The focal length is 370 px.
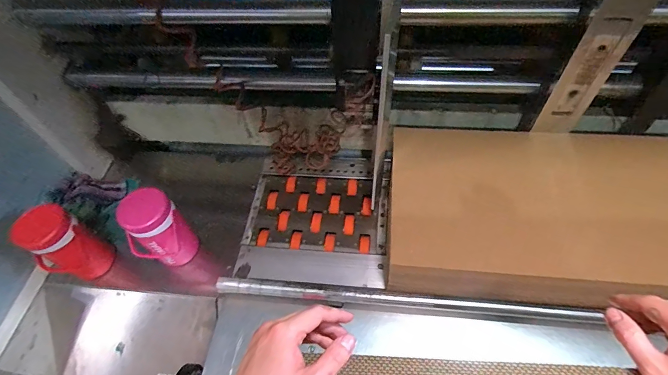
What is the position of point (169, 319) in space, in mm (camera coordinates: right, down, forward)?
(-469, 376, 1049)

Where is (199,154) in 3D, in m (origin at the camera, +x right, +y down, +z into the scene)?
(-0.490, -0.119, 1.343)

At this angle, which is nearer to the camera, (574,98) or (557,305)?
(557,305)

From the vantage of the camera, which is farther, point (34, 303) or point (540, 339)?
point (34, 303)

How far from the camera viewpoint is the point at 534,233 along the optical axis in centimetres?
82.9

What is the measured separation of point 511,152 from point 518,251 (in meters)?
0.234

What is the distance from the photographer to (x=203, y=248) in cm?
113.8

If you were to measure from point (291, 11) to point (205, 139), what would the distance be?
0.529 meters

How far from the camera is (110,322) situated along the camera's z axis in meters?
1.091

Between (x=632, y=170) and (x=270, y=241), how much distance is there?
0.937 metres

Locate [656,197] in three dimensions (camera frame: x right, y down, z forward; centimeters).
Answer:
(72.5, 2.3, 82.6)

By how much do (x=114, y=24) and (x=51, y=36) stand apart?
0.684ft

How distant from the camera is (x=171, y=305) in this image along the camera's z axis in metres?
1.034

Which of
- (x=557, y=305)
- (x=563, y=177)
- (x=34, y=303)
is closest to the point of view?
(x=557, y=305)

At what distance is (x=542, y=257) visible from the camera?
815 millimetres

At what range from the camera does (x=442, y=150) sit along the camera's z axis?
2.901 feet

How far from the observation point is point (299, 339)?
1.205ft

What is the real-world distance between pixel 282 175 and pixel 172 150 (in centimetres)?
43.7

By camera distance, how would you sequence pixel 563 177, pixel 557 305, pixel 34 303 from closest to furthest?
pixel 557 305 → pixel 563 177 → pixel 34 303

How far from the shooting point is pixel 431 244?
2.779 ft

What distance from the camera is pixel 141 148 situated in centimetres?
129.4

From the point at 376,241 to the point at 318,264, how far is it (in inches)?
6.92

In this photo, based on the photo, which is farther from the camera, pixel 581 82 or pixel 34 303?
pixel 34 303
